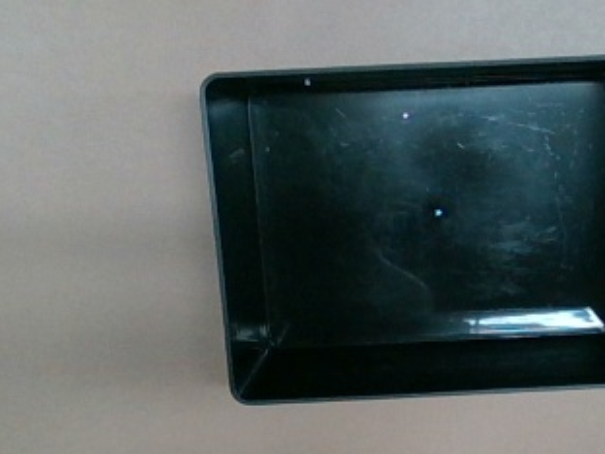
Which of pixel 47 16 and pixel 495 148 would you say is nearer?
pixel 495 148

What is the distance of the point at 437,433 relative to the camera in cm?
64.9

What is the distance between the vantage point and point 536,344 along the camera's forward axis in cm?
60.0

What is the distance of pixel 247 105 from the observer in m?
0.62

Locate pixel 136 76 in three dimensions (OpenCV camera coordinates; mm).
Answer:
(-130, -120, 638)

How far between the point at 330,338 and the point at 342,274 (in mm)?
58

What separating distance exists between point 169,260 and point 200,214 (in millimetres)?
49

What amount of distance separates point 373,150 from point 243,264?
0.14m

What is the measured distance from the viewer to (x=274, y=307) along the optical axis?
2.138 feet

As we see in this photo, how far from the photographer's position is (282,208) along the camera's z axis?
25.02 inches

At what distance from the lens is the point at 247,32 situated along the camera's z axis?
617 mm

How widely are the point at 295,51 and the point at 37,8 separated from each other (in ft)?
0.68

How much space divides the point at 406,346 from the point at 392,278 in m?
0.06

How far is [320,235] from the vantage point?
2.082 ft

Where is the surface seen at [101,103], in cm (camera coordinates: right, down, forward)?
(-15.9, -9.9, 64.7)

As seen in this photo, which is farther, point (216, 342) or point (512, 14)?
point (216, 342)

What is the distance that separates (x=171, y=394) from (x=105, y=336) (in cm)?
7.6

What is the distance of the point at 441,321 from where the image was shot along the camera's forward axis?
63.0 cm

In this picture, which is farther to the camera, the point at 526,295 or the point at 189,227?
the point at 189,227

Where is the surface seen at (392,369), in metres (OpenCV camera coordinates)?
(0.072, 0.113, 0.588)

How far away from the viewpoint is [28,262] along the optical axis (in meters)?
0.68
